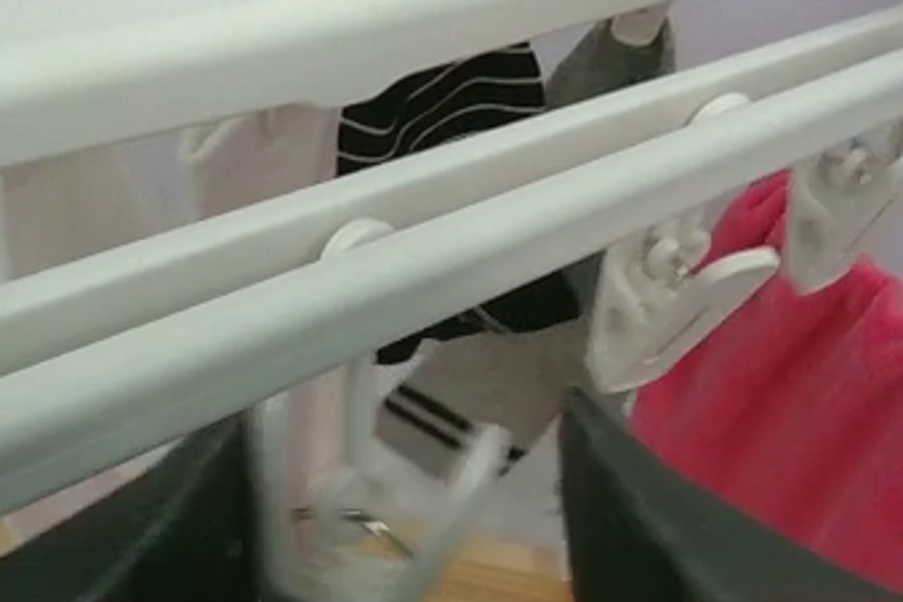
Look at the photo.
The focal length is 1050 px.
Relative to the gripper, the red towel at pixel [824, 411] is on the right.
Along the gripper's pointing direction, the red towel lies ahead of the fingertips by ninety-three millimetres.
